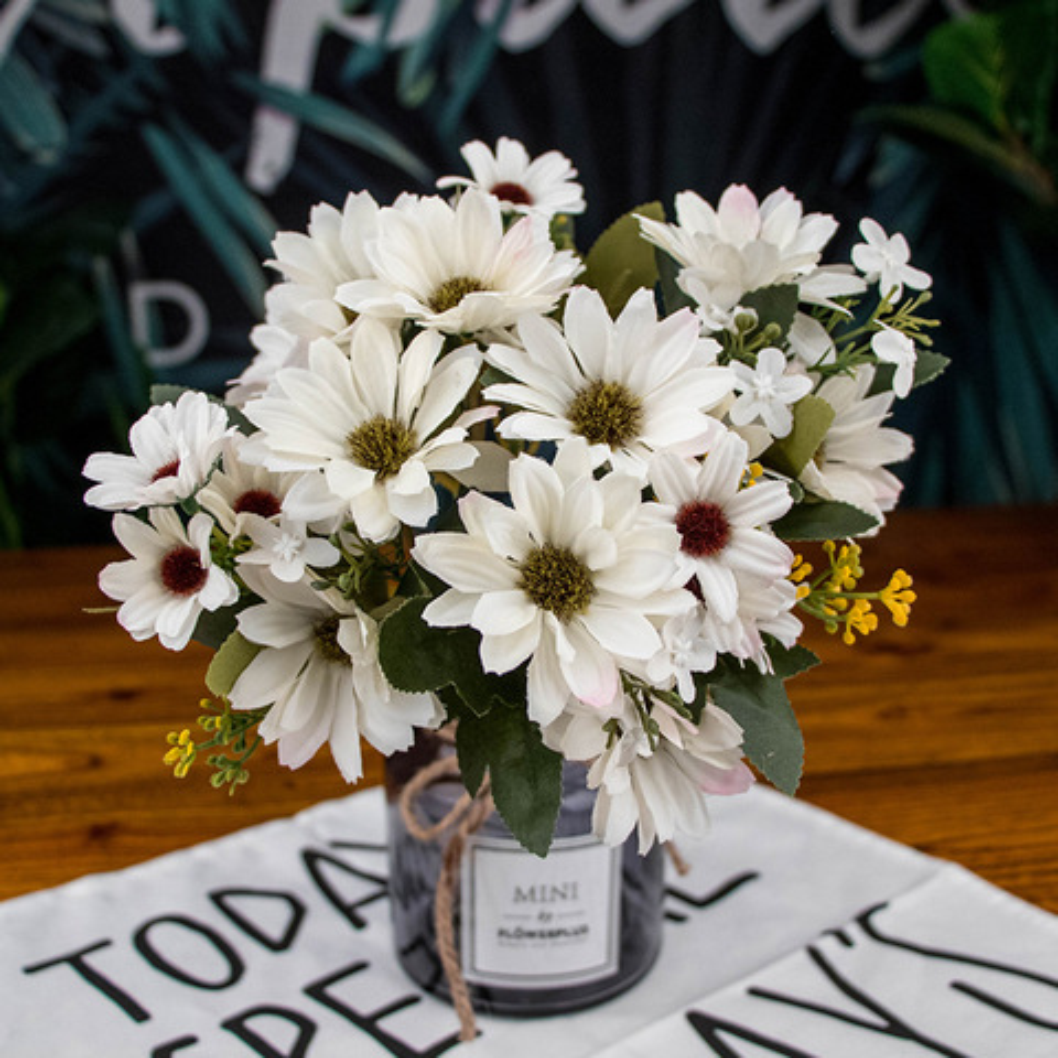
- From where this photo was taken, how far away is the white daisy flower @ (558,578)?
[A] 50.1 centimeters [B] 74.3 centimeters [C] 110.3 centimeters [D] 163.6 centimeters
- A
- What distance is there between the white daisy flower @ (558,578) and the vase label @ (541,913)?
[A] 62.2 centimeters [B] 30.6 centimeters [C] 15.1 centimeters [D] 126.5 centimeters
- C
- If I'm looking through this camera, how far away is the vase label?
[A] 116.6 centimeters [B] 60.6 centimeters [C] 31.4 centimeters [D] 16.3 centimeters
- B
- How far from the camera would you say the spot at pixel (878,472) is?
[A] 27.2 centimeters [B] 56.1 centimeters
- B
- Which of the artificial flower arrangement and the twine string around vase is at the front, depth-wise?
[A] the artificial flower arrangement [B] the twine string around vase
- A
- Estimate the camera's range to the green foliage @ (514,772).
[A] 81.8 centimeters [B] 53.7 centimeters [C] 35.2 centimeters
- B
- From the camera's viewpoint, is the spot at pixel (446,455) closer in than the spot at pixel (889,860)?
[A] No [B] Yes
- B
